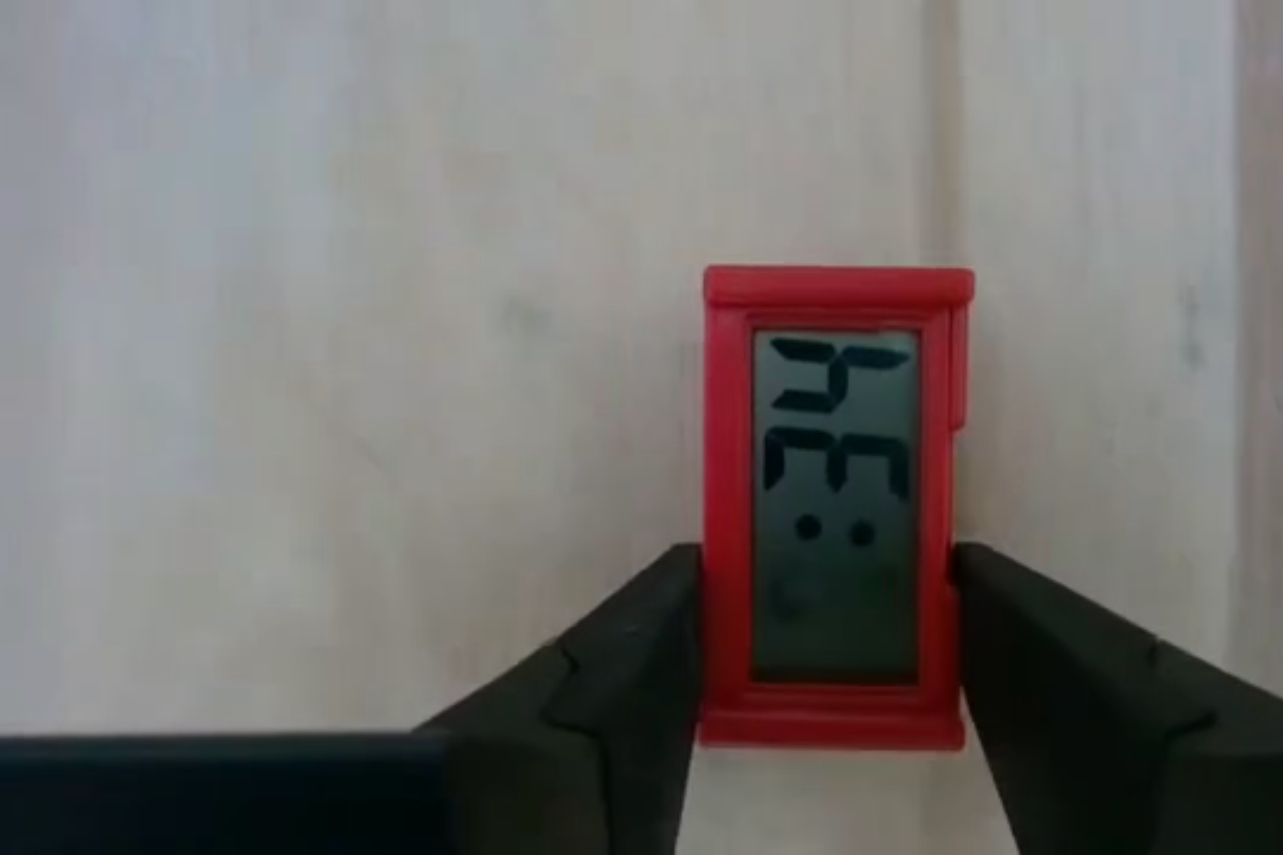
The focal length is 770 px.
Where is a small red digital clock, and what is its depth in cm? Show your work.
Location: (839, 509)
Edge pixels: (833, 746), (838, 267)
Size in pixels = sqrt((838 - 833)**2 + (746 - 267)**2) = 479 px
Real size ~ 5.9 cm
Distance = focal length * real size / size in pixels = 770 * 5.9 / 479 = 9.5 cm
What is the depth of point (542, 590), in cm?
11.8
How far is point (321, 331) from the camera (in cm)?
12.0
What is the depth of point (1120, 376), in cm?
11.6
